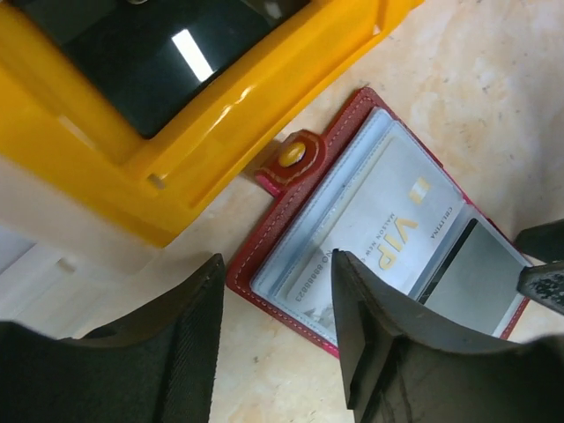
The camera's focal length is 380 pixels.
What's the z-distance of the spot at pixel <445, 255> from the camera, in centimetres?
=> It's 18.2 cm away.
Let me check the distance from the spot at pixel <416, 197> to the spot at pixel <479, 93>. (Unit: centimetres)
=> Approximately 7.1 cm.
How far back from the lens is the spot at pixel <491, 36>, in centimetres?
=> It's about 19.2 cm away.
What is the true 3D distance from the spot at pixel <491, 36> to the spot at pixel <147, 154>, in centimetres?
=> About 18.4 cm apart.
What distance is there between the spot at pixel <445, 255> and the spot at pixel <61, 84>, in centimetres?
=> That's roughly 17.0 cm.
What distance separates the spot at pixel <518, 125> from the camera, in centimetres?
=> About 20.6 cm from the camera.
